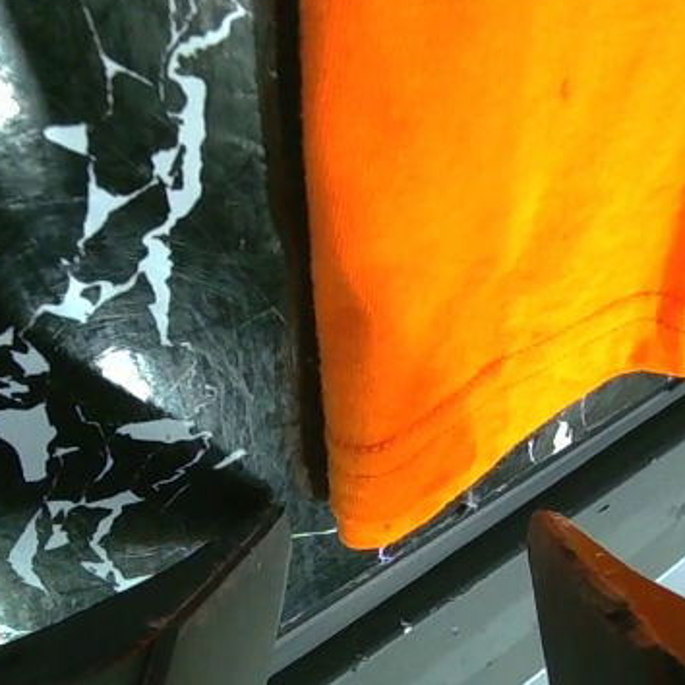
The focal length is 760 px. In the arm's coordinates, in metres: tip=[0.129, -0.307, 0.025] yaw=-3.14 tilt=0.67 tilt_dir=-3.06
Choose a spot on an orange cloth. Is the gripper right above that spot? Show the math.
Orange cloth: at (569, 157)
Going straight down, the gripper lands at: (387, 514)
Offset right in the image ≈ 0.045 m
Offset up in the image ≈ 0.059 m
Image right, in the arm's axes = (cos(yaw), sin(yaw)) = (cos(-3.14), sin(-3.14)) = (-1.000, -0.002)
Image up, in the arm's axes = (-sin(yaw), cos(yaw)) = (0.002, -1.000)
Move = offset right × image right + offset up × image up = 0.045 × (-1.000, -0.002) + 0.059 × (0.002, -1.000) = (-0.045, -0.059) m
New position = tip + move = (0.129, -0.307) + (-0.045, -0.059) = (0.084, -0.366) m
Distance to move = √((-0.045)² + (-0.059)²) = 0.074 m
Lined up (within 0.02 m)? 0.074 ≥ 0.02, so no
